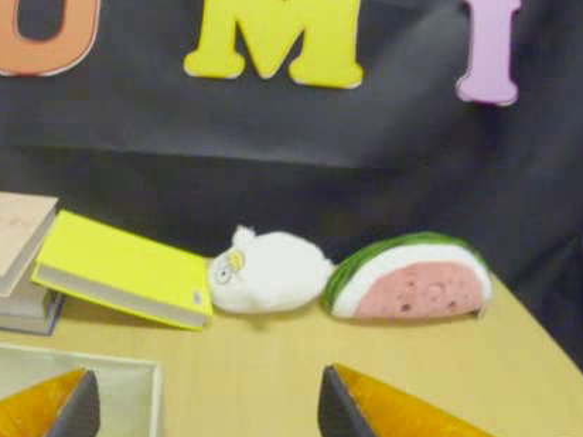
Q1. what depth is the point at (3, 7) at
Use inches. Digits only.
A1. 26.5

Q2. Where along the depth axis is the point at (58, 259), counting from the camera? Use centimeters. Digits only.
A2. 53.7

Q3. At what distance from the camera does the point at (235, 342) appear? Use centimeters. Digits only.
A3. 61.4

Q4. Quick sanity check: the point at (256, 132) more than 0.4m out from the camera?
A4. Yes.

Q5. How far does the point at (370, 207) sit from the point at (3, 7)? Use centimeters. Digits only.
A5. 89.5

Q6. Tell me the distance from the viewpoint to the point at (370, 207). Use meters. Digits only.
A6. 0.954

